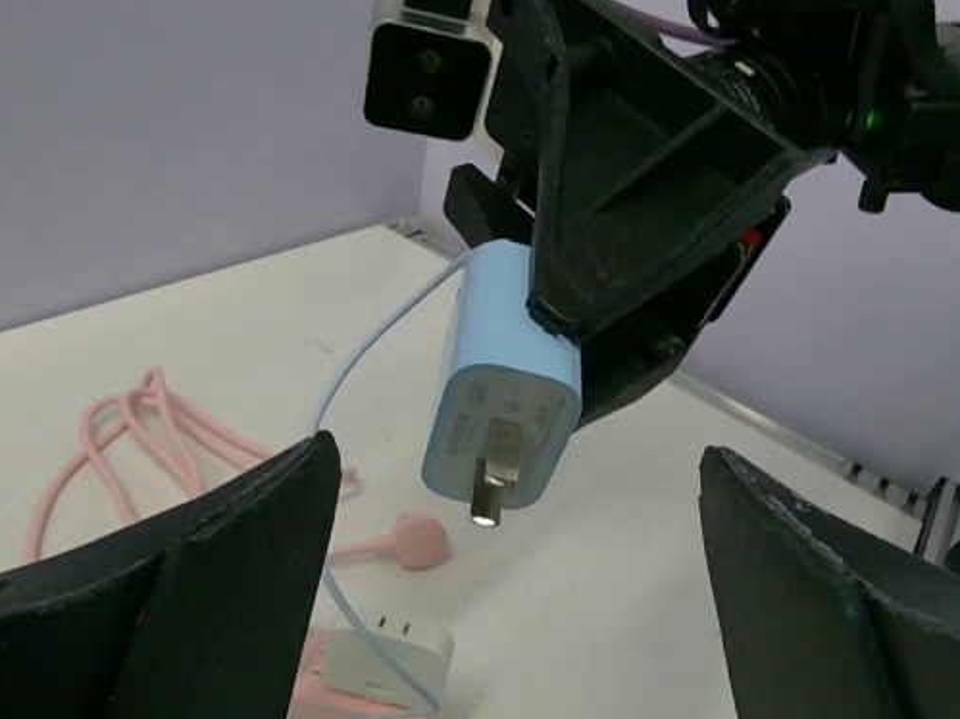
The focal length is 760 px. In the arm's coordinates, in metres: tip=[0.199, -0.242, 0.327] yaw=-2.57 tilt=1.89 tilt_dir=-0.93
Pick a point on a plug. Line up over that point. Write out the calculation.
Plug: at (508, 398)
Going straight down, the gripper lands at: (517, 459)
Error right in the picture ≈ -0.005 m
Error up in the picture ≈ 0.002 m
Picture right, in the arm's axes = (cos(yaw), sin(yaw)) = (cos(-2.57), sin(-2.57)) = (-0.841, -0.541)
Picture up, in the arm's axes = (-sin(yaw), cos(yaw)) = (0.541, -0.841)
Move = error right * picture right + error up * picture up = -0.005 * (-0.841, -0.541) + 0.002 * (0.541, -0.841) = (0.005, 0.001) m
New position = tip + move = (0.199, -0.242) + (0.005, 0.001) = (0.204, -0.241) m
Distance to move = sqrt(0.005^2 + 0.001^2) = 0.005 m
Lined up before moving (within 0.02 m)? 0.005 < 0.02, so yes
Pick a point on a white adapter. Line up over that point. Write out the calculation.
White adapter: at (420, 644)
Going straight down, the gripper lands at: (517, 459)
Error right in the picture ≈ -0.011 m
Error up in the picture ≈ 0.129 m (as if seen from straight overhead; perspective puts the point's pixel below the landing spot)
Picture right, in the arm's axes = (cos(yaw), sin(yaw)) = (cos(-2.57), sin(-2.57)) = (-0.841, -0.541)
Picture up, in the arm's axes = (-sin(yaw), cos(yaw)) = (0.541, -0.841)
Move = error right * picture right + error up * picture up = -0.011 * (-0.841, -0.541) + 0.129 * (0.541, -0.841) = (0.079, -0.103) m
New position = tip + move = (0.199, -0.242) + (0.079, -0.103) = (0.278, -0.345) m
Distance to move = sqrt(0.079^2 + (-0.103)^2) = 0.130 m
Lined up before moving (within 0.02 m)? 0.130 >= 0.02, so no
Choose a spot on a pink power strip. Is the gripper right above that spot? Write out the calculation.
Pink power strip: at (316, 706)
Going straight down, the gripper lands at: (517, 459)
Error right in the picture ≈ -0.058 m
Error up in the picture ≈ 0.129 m (as if seen from straight overhead; perspective puts the point's pixel below the landing spot)
Picture right, in the arm's axes = (cos(yaw), sin(yaw)) = (cos(-2.57), sin(-2.57)) = (-0.841, -0.541)
Picture up, in the arm's axes = (-sin(yaw), cos(yaw)) = (0.541, -0.841)
Move = error right * picture right + error up * picture up = -0.058 * (-0.841, -0.541) + 0.129 * (0.541, -0.841) = (0.119, -0.077) m
New position = tip + move = (0.199, -0.242) + (0.119, -0.077) = (0.318, -0.319) m
Distance to move = sqrt(0.119^2 + (-0.077)^2) = 0.142 m
Lined up (within 0.02 m)? 0.142 >= 0.02, so no
